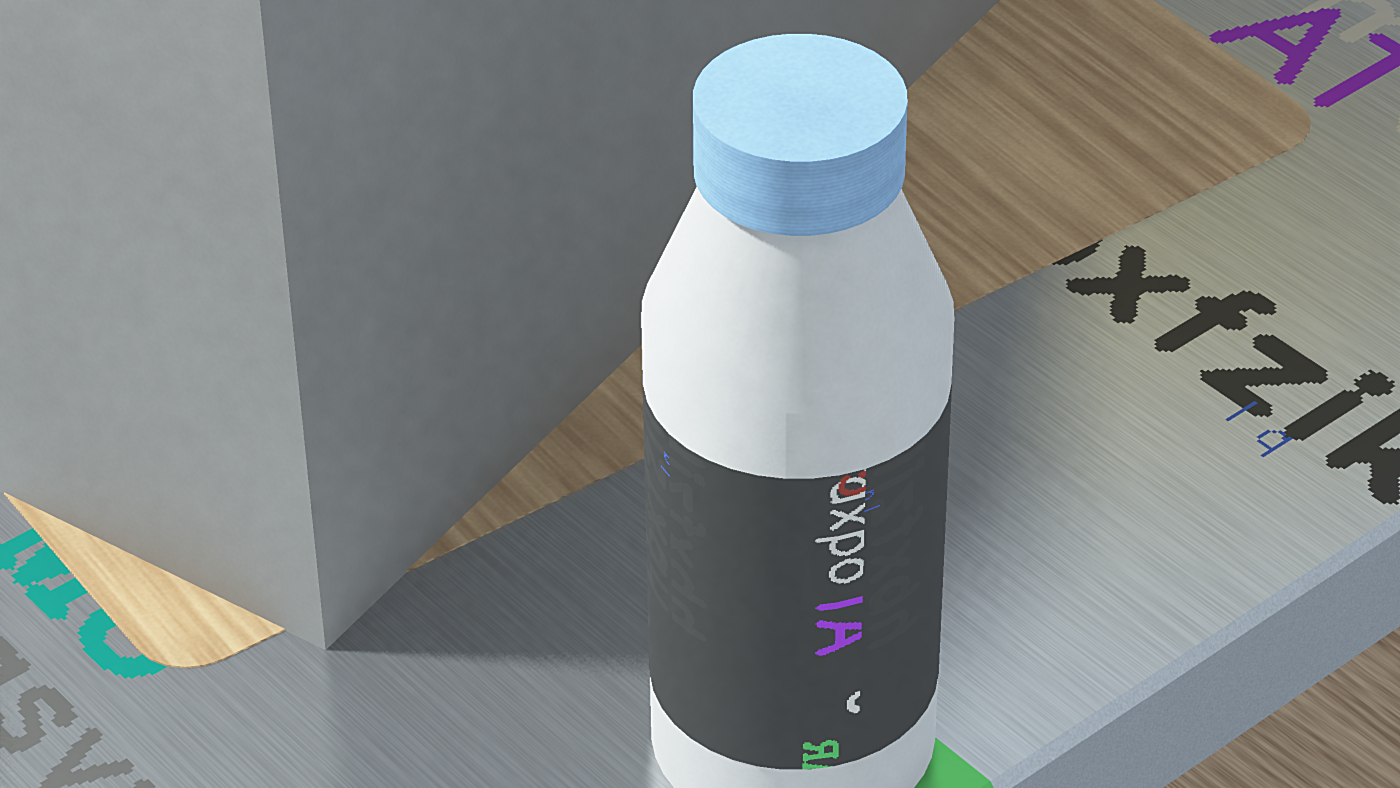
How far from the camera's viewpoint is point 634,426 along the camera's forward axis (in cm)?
67.5

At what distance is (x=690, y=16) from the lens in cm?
66.2

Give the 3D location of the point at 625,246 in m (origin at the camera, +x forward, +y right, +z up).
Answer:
(0.672, -0.013, 0.026)

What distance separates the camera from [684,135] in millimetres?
676

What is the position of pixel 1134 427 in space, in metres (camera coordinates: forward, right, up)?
(0.674, 0.076, -0.006)

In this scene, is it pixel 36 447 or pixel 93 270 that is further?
pixel 36 447

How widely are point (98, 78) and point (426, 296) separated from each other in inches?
2.71

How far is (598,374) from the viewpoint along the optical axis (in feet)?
2.24

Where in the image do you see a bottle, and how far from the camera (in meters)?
(796,434), 0.547 meters

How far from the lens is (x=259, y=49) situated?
555 mm

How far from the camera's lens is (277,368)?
59.7cm

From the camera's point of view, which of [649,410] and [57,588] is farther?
[57,588]

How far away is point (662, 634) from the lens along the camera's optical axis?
23.24 inches

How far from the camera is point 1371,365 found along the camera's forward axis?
686mm

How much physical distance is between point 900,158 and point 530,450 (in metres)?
0.15

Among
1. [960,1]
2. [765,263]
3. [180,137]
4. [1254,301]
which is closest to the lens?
[765,263]

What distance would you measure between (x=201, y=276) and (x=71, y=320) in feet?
0.12

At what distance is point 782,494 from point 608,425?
0.408ft
